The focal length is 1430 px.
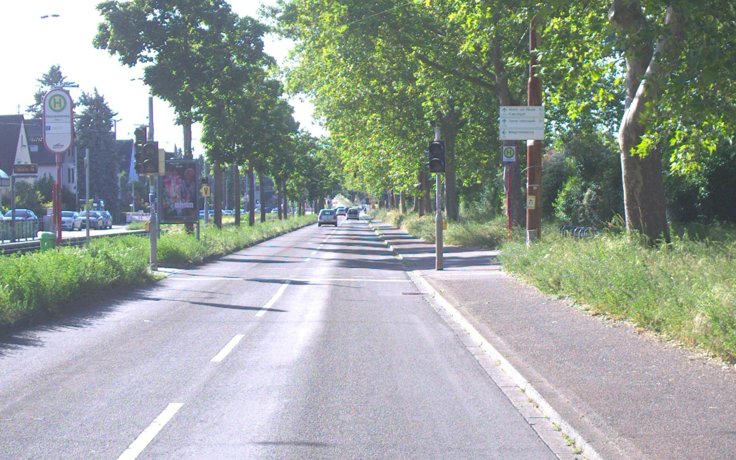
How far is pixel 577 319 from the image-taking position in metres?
17.5

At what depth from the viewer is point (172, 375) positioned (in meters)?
12.8

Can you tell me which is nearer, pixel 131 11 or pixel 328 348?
pixel 328 348

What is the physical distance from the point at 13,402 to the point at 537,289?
13.1 m

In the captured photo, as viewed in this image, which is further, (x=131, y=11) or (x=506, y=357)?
(x=131, y=11)

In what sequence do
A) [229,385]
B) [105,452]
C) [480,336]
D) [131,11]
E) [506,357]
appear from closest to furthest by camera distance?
[105,452] < [229,385] < [506,357] < [480,336] < [131,11]

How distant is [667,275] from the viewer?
1675cm

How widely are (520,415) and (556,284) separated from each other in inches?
489

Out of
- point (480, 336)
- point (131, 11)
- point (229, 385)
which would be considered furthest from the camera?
point (131, 11)

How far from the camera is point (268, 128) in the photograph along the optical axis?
6647cm

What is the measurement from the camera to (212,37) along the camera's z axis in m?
46.9

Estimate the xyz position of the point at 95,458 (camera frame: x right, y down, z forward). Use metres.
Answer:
(-1.67, 1.39, 8.72)

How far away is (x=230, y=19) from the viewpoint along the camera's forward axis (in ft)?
155

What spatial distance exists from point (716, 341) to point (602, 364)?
1036 mm

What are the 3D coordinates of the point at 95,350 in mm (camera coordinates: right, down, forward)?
(-2841, 1243, 14852)

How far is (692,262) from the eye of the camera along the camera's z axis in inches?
711

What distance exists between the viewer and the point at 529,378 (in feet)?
40.5

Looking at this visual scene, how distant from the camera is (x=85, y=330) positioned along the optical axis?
17.2 meters

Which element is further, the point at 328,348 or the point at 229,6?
the point at 229,6

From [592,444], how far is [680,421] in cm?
100

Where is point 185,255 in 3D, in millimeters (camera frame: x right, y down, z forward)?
(-4547, 638, 35586)

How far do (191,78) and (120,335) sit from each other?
3019 cm

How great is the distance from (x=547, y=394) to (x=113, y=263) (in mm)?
14241
